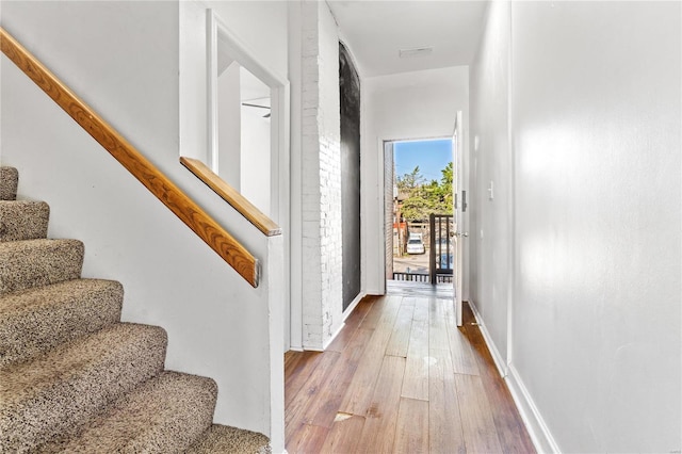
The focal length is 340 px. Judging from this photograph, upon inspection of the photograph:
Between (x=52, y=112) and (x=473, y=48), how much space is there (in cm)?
386

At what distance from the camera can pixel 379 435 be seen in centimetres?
163

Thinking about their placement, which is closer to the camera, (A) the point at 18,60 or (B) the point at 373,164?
(A) the point at 18,60

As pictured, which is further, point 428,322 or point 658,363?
point 428,322

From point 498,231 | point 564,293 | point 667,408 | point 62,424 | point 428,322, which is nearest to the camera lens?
point 667,408

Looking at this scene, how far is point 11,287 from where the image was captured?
4.41 feet

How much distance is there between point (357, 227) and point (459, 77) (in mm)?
2301

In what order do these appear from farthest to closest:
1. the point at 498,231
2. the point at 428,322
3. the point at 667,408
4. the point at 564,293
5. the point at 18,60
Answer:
1. the point at 428,322
2. the point at 498,231
3. the point at 18,60
4. the point at 564,293
5. the point at 667,408

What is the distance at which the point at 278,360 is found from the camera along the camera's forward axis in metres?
1.41

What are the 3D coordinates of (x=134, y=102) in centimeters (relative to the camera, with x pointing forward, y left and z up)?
(154, 94, 56)

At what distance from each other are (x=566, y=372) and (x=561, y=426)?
231 millimetres

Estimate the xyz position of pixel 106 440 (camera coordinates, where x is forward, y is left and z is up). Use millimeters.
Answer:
(1048, 726, -660)

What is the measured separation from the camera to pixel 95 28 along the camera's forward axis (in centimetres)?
161

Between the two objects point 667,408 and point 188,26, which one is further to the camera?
point 188,26

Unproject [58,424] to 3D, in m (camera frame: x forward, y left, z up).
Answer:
(1.05, 0.88, -0.61)

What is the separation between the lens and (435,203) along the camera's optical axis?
757 centimetres

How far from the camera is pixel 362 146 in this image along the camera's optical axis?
4508 mm

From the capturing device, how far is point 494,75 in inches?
103

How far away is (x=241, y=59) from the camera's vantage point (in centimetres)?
222

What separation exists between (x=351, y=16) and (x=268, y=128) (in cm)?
285

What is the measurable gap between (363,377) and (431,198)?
594 centimetres

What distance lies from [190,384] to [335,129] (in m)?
2.37

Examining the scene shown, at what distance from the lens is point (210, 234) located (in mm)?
1367
